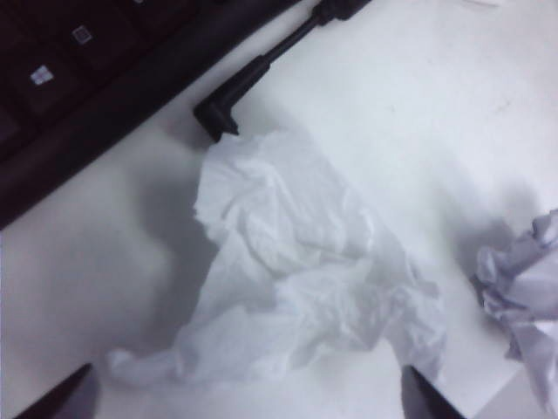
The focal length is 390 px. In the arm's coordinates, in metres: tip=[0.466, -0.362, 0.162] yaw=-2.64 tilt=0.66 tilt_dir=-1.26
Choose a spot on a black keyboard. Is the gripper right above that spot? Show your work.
Black keyboard: at (90, 65)
Where the gripper would land: (243, 349)
Gap right in the picture ≈ -0.053 m
Gap up in the picture ≈ 0.088 m
Picture right, in the arm's axes = (cos(yaw), sin(yaw)) = (cos(-2.64), sin(-2.64)) = (-0.877, -0.481)
Picture up, in the arm's axes = (-sin(yaw), cos(yaw)) = (0.481, -0.877)
Move = gap right * picture right + gap up * picture up = -0.053 * (-0.877, -0.481) + 0.088 * (0.481, -0.877) = (0.089, -0.052) m
Target = tip + move = (0.466, -0.362) + (0.089, -0.052) = (0.555, -0.414) m
Length of the move = sqrt(0.089^2 + (-0.052)^2) = 0.103 m
Lined up (within 0.02 m)? 0.103 >= 0.02, so no
